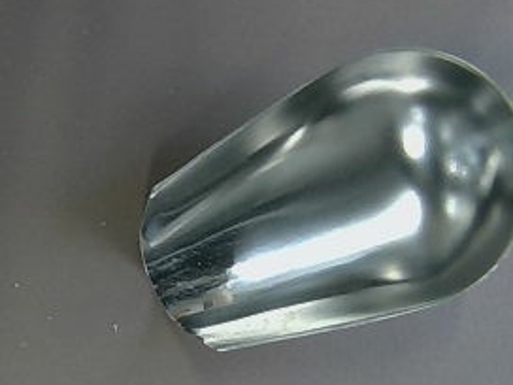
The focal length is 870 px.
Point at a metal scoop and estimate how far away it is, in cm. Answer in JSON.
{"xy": [346, 200], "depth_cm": 34.0}
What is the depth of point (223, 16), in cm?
35.8
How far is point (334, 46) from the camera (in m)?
0.362
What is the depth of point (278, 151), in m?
0.336
